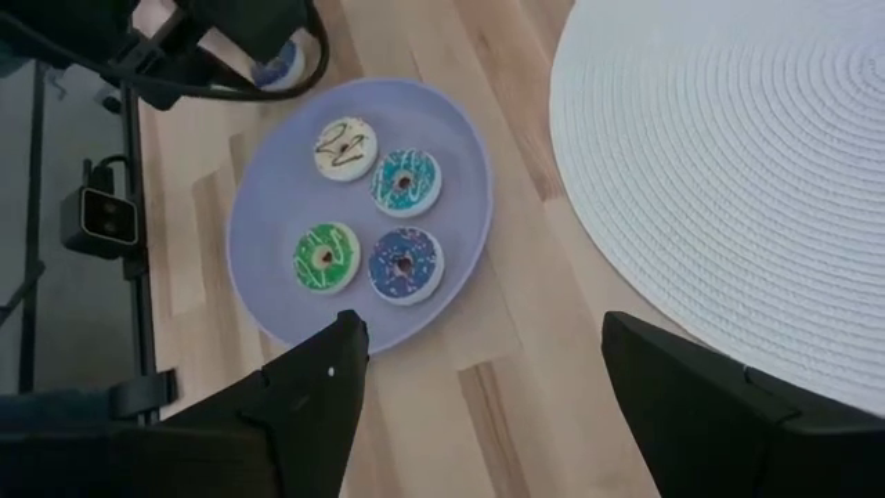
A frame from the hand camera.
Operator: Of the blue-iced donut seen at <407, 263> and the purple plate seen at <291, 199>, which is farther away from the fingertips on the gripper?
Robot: the purple plate
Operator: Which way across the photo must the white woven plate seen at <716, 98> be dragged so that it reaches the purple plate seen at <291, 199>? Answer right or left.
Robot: left
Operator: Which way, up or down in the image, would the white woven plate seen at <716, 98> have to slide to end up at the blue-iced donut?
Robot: down
